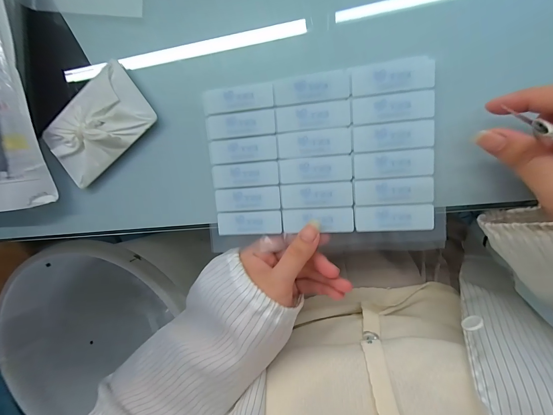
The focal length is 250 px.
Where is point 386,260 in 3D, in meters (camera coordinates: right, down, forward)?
(0.136, 0.065, 0.308)

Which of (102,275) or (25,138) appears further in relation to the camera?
(102,275)

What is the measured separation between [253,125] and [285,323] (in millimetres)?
168

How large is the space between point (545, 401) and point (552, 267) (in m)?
0.091

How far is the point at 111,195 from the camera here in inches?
12.92

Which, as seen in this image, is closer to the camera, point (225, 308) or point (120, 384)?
point (225, 308)

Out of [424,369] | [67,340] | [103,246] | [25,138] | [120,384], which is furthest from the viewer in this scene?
[67,340]

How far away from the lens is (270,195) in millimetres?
223

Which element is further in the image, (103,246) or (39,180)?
(103,246)

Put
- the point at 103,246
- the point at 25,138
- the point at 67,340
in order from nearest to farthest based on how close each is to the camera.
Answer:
the point at 25,138 → the point at 103,246 → the point at 67,340

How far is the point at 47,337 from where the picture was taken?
0.627 metres

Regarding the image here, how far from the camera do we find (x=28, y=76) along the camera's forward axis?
0.235 meters

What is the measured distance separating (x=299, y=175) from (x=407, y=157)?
87 mm

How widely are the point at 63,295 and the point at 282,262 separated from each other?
2.343 feet

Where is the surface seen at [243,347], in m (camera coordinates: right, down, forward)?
(-0.025, 0.106, 0.190)

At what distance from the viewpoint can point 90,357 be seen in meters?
0.746

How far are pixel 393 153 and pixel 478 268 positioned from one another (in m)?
0.200

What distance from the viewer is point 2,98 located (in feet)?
0.761

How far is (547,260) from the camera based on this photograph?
0.541 ft

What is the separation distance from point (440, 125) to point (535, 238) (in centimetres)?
9.9

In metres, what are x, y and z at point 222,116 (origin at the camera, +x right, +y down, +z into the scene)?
(-0.048, -0.080, 0.220)

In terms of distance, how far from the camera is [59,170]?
251mm

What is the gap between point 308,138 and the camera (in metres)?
0.212
